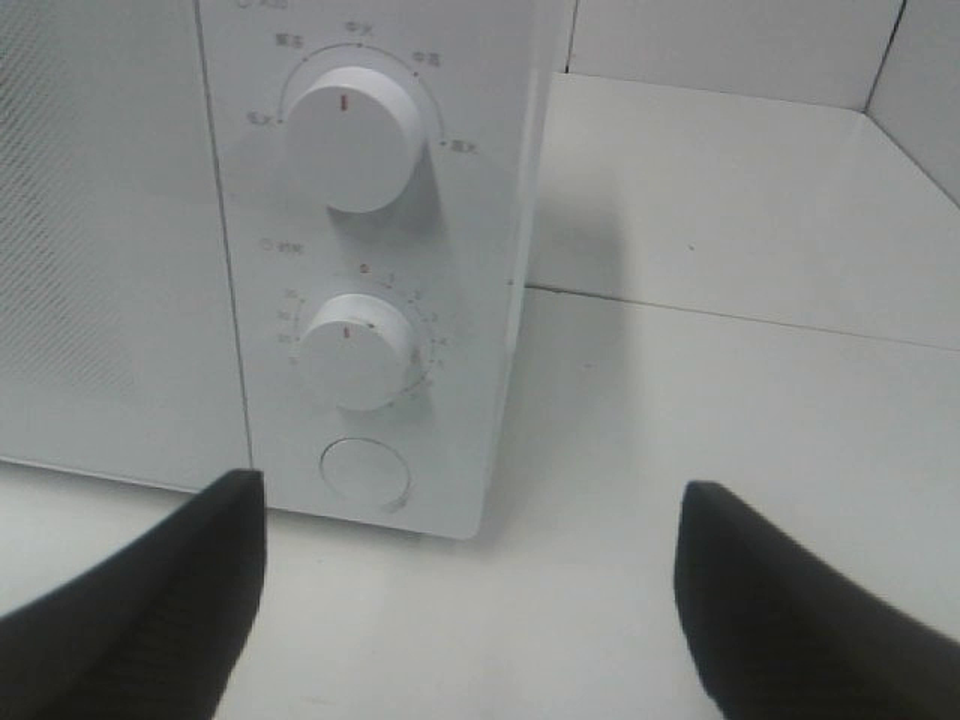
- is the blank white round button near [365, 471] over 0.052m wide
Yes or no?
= No.
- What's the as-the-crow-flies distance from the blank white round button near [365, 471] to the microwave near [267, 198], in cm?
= 11
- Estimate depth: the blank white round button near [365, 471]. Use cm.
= 29
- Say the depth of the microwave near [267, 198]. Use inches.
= 9
